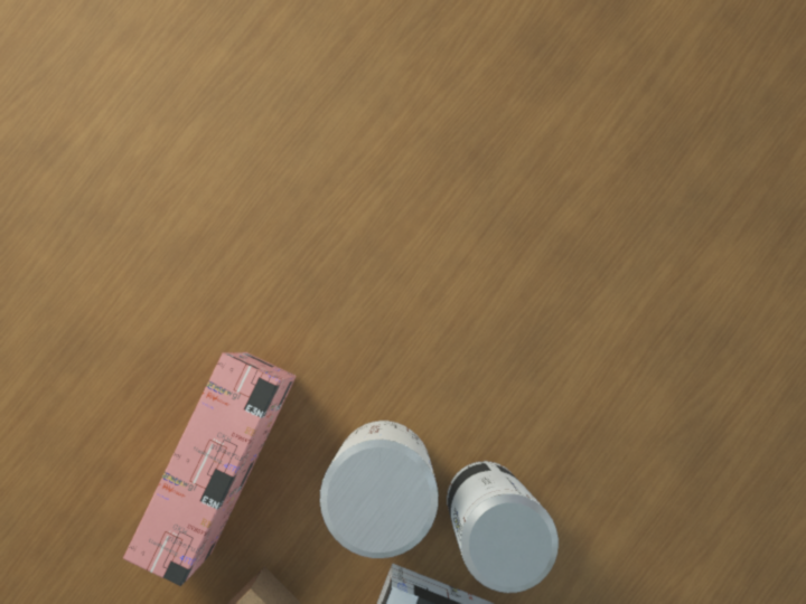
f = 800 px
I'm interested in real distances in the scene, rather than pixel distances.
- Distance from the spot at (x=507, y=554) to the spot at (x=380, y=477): 80 millimetres
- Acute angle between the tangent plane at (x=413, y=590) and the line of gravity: 1 degree
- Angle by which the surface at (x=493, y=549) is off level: 0 degrees
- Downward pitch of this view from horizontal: 87 degrees
